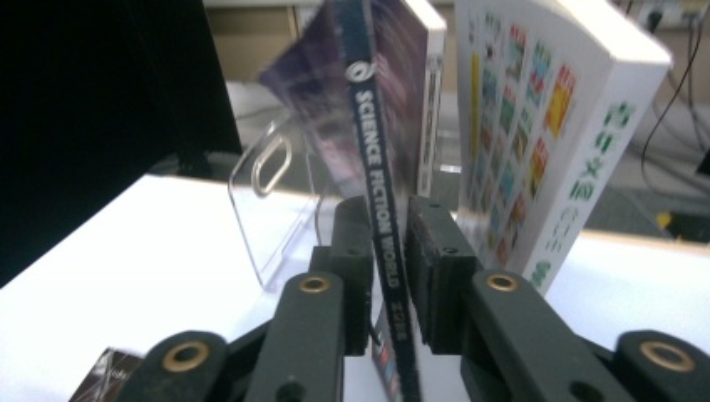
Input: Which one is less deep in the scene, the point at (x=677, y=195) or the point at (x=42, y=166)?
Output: The point at (x=42, y=166).
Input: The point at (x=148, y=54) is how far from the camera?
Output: About 131.1cm.
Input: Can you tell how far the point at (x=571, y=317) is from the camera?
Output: About 33.5cm.
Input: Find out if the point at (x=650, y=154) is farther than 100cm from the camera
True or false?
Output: True.
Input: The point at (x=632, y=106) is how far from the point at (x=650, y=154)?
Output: About 195.4cm.
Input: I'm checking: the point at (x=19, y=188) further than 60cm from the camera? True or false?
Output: True.
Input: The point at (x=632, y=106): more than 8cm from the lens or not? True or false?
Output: True.
